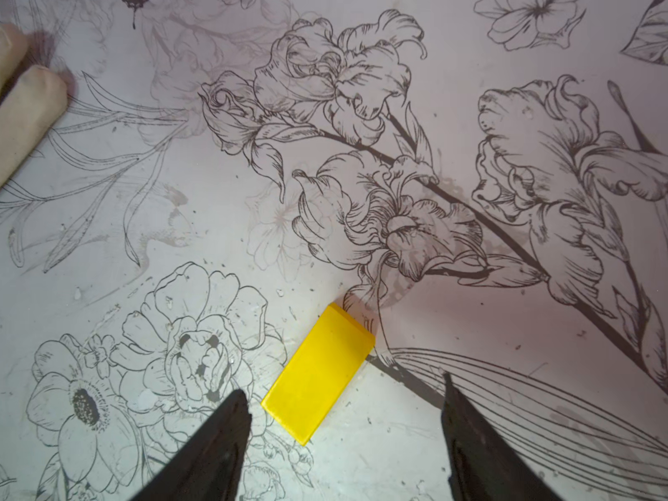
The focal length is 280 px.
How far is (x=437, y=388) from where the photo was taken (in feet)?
0.483

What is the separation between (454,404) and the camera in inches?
3.35

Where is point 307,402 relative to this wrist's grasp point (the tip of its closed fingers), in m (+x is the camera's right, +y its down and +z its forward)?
(-0.017, 0.022, 0.048)

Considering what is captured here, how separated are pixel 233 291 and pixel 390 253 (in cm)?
9.5

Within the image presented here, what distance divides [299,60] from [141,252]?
0.497 ft

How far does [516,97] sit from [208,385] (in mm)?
233

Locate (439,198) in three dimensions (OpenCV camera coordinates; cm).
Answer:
(5.9, -2.7, 15.5)

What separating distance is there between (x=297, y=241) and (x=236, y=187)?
51 mm

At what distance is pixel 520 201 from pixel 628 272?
6.0 cm

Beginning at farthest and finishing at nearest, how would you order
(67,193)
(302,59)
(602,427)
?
(67,193) → (302,59) → (602,427)

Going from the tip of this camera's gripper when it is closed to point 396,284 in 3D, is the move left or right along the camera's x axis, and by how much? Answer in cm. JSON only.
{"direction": "right", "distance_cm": 3.1}

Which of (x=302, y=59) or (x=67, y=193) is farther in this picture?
(x=67, y=193)

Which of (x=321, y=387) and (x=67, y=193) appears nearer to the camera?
(x=321, y=387)

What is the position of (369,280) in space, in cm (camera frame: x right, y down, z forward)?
(2.0, 1.5, 15.8)

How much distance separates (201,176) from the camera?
0.181 meters

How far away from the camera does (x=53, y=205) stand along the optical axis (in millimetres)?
199

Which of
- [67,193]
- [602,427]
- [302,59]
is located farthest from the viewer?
[67,193]

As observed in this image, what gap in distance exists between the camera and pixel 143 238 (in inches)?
7.27

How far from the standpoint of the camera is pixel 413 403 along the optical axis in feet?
0.488

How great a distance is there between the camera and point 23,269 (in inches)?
7.83

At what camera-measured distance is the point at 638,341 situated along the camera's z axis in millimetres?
133

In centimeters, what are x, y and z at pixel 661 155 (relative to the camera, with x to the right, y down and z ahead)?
(16.7, -4.5, 13.7)

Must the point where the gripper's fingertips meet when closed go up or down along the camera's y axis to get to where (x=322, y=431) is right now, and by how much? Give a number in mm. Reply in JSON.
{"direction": "down", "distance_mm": 43}

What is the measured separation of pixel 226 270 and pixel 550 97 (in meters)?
0.206

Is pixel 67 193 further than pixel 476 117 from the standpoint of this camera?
Yes

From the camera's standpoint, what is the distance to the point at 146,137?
0.191m

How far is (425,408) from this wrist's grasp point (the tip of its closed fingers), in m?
0.074
